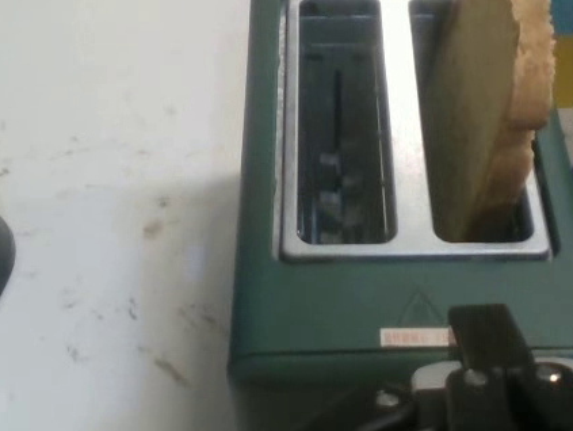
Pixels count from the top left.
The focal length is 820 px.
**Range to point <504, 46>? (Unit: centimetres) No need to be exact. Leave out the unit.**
28

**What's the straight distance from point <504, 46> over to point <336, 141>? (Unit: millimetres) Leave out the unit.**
142

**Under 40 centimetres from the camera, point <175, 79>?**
nope

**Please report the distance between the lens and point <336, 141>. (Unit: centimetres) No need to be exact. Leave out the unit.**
41

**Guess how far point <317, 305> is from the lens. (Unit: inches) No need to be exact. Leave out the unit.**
10

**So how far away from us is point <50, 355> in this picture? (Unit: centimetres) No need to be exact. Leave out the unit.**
43

